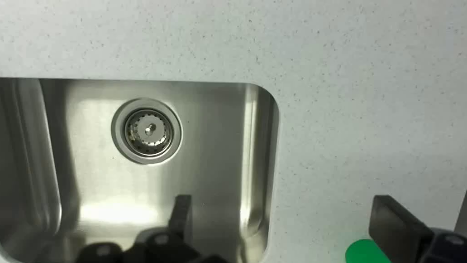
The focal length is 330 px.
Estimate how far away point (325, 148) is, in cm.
41.6
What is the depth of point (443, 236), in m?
0.117
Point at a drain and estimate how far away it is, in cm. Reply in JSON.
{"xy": [147, 130], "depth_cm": 58.2}
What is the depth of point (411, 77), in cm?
38.7
